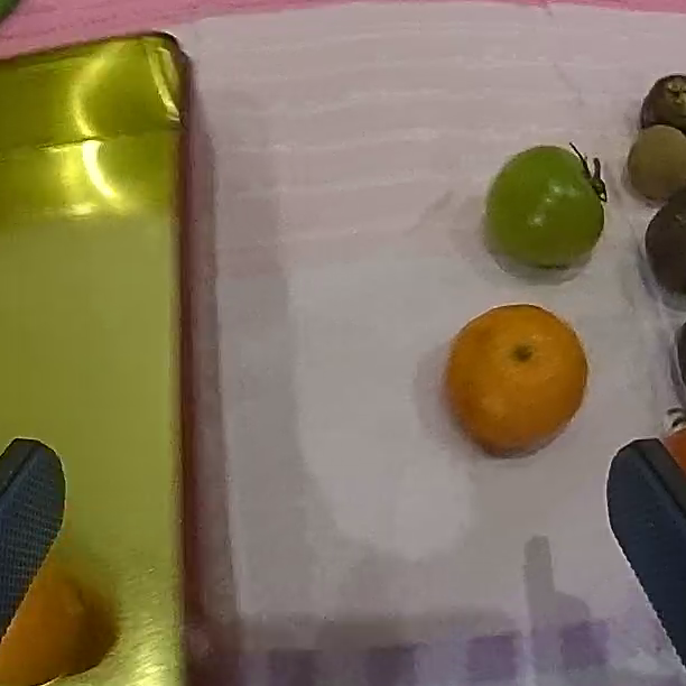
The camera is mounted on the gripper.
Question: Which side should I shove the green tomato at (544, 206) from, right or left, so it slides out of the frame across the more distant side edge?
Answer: right

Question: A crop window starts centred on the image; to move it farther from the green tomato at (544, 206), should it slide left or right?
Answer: left

